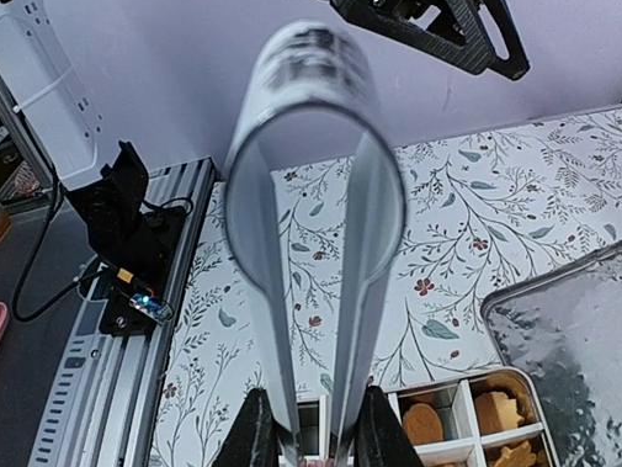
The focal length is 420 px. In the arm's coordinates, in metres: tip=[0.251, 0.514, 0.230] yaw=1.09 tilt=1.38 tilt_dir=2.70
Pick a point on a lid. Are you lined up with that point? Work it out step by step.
Lid: pixel (606, 337)
Spot straight below the gripper: below the image
Error right in the image ≈ 0.200 m
Error up in the image ≈ 0.099 m
Image right, in the arm's axes = (cos(yaw), sin(yaw)) = (cos(1.09), sin(1.09)) = (0.462, 0.887)
Image up, in the arm's axes = (-sin(yaw), cos(yaw)) = (-0.887, 0.462)
Move = error right × image right + error up × image up = 0.200 × (0.462, 0.887) + 0.099 × (-0.887, 0.462) = (0.005, 0.223) m
New position = tip + move = (0.251, 0.514) + (0.005, 0.223) = (0.256, 0.737) m
Length of the move = √(0.005² + 0.223²) = 0.223 m
Lined up (within 0.02 m)? 0.223 ≥ 0.02, so no
